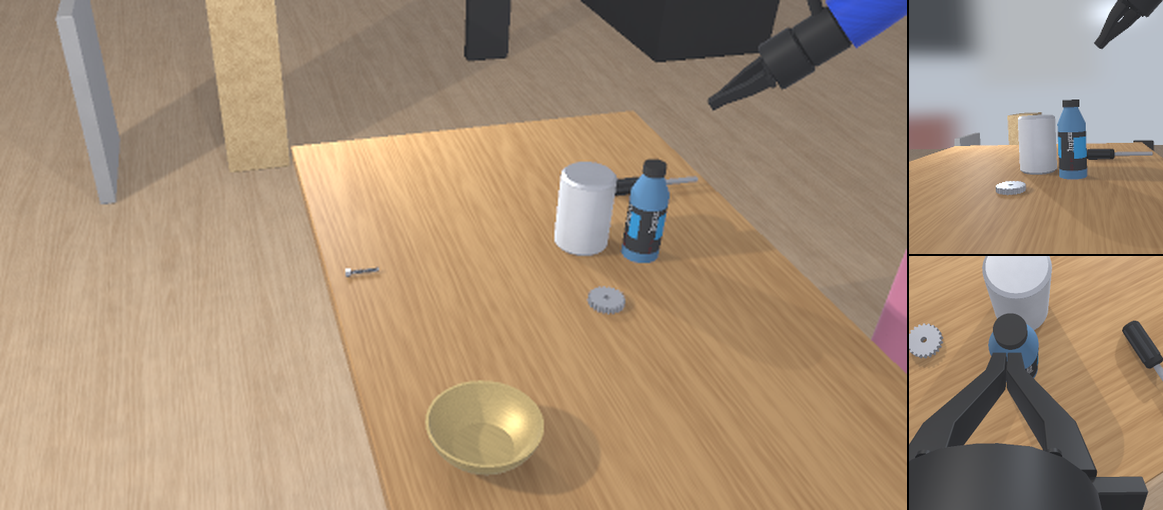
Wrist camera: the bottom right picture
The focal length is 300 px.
### Could you work out how far sideways the hand must move to line up with the gear?
(1) right 0.13 metres
(2) left 0.13 metres
(2) left 0.13 metres

### Straight-line distance, gripper fingertips to the can?
(1) 0.16 metres
(2) 0.09 metres
(3) 0.55 metres
(4) 0.30 metres
(1) 0.16 metres

### my fingertips and the screwdriver, less than 0.1 metres apart?
(1) No
(2) Yes
(1) No

### How far must the jaws travel forward to reach the level of the gear?
(1) 0.05 metres
(2) 0.03 metres
(3) 0.11 metres
(4) 0.22 metres
(4) 0.22 metres

### How far to go forward till I'm level with the bottle?
(1) 0.04 metres
(2) 0.06 metres
(3) 0.09 metres
(3) 0.09 metres

